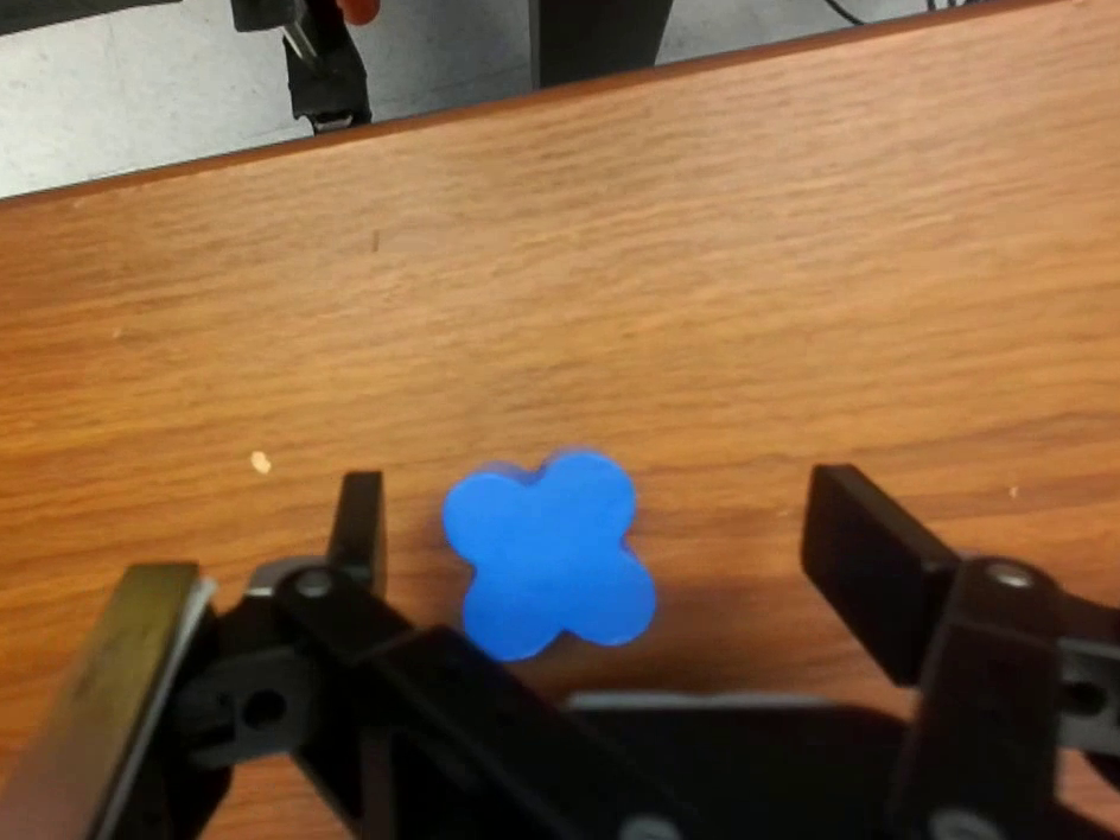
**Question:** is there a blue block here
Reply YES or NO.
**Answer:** YES

